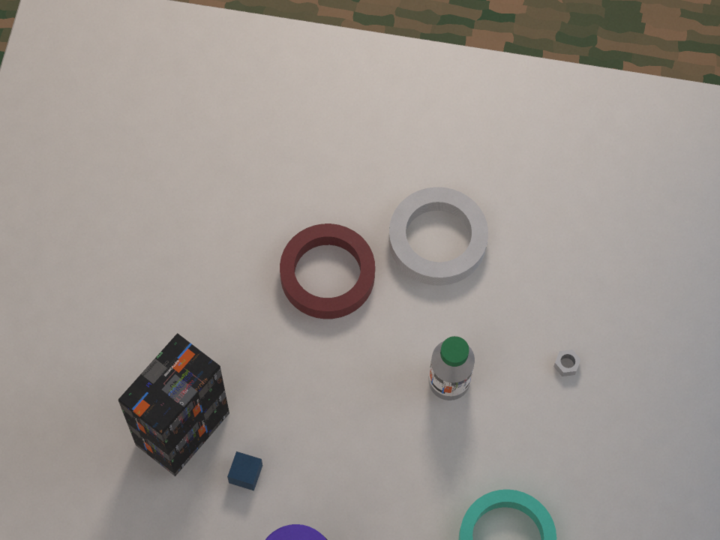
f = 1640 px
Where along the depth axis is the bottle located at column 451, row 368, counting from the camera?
5.8 feet

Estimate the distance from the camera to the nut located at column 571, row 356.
6.0 feet

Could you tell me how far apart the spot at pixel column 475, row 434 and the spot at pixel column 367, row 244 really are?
0.8 feet

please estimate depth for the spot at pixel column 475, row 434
5.9 feet

